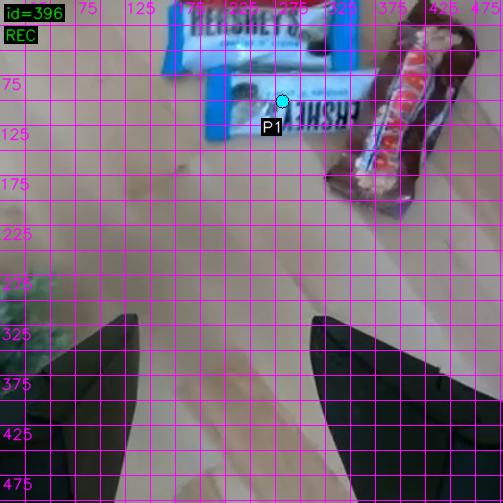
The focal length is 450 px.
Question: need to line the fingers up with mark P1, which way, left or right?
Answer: right

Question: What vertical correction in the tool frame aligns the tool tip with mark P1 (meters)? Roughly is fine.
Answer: up by 0.05

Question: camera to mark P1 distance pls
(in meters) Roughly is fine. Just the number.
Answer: 0.22

